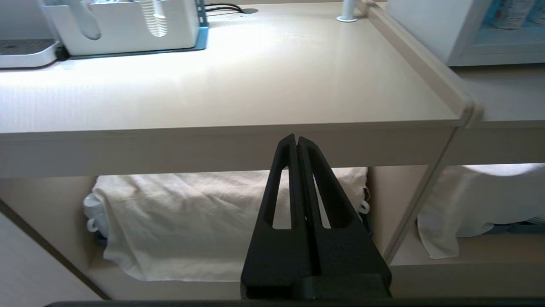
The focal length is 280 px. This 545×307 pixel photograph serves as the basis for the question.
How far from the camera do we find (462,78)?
0.510 meters

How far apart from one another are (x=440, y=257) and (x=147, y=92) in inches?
33.38

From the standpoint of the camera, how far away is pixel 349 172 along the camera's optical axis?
71.5 cm

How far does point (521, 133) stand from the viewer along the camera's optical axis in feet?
1.415

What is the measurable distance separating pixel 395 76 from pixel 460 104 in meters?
0.140

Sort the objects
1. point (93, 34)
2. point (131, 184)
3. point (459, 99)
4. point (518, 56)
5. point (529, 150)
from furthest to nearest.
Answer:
point (131, 184)
point (93, 34)
point (518, 56)
point (529, 150)
point (459, 99)

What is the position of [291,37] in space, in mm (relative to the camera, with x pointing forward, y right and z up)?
(683, 49, 291)

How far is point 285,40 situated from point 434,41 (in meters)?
0.316

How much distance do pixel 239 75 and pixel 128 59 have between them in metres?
0.264

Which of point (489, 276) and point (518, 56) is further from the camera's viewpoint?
point (489, 276)

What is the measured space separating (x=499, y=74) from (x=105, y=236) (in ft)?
3.261

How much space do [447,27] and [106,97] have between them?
2.026ft

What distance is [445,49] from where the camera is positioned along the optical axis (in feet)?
1.670

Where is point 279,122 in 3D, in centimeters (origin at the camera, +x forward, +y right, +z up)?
(41.5, 1.1, 5.2)

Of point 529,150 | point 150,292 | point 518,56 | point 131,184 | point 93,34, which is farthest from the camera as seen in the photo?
point 150,292

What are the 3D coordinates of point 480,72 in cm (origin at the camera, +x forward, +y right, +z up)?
(52.3, 39.5, 15.9)

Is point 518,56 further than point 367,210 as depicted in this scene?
No

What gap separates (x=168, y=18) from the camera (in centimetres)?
58.5

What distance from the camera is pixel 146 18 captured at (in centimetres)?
58.2

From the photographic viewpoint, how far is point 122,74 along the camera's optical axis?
0.546 metres

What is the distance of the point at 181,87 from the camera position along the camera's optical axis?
0.504m

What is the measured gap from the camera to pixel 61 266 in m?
0.689

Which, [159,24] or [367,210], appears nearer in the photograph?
[159,24]
